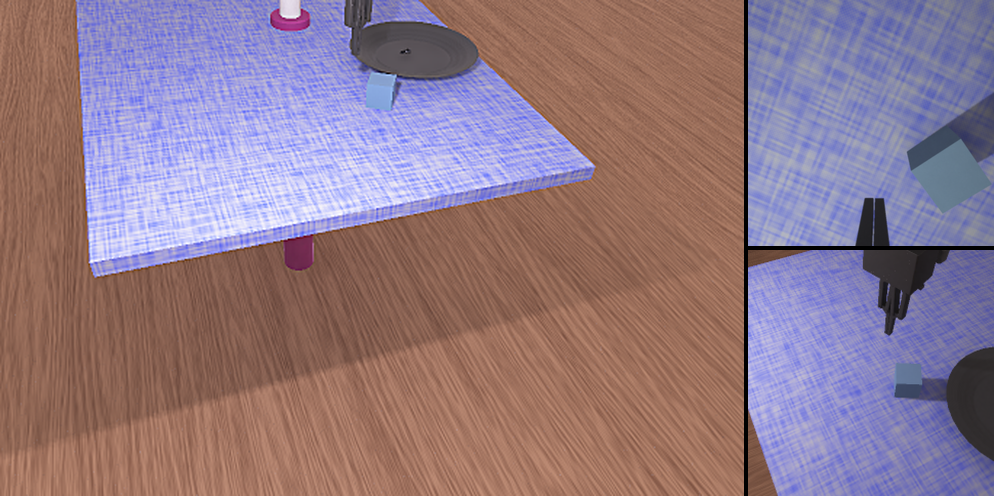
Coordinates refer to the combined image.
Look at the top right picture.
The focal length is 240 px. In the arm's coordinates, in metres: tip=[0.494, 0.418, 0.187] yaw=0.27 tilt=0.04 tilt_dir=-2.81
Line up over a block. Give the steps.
Block: at (946, 169)
Going straight down, the gripper lands at: (880, 146)
Error right in the image ~ 0.055 m
Error up in the image ~ -0.003 m
Image right, in the arm's axes = (cos(yaw), sin(yaw)) = (cos(0.27), sin(0.27)) = (0.964, 0.267)
Image up, in the arm's axes = (-sin(yaw), cos(yaw)) = (-0.267, 0.964)
Move = error right * image right + error up * image up = 0.055 * (0.964, 0.267) + (-0.003) * (-0.267, 0.964) = (0.054, 0.012) m
New position = tip + move = (0.494, 0.418) + (0.054, 0.012) = (0.548, 0.430) m
Distance to move = sqrt(0.054**2 + 0.012**2) = 0.055 m
Lined up already (within 0.02 m)? 0.055 >= 0.02, so no
